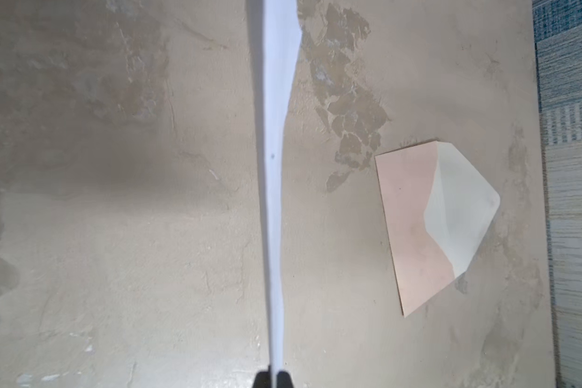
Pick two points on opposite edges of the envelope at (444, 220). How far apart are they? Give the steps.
Actual size: about 16.3 cm
Edge pixels: (430, 141), (455, 279)
Size in the image = sqrt((455 - 430)^2 + (279 - 141)^2) = 140 px
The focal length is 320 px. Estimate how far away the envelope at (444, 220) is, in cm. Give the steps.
Distance from the camera = focal length * actual size / size in the image = 320 * 16.3 / 140 = 37.3 cm
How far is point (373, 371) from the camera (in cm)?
30.5
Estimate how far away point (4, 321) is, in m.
0.158
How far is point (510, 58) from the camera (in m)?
0.519
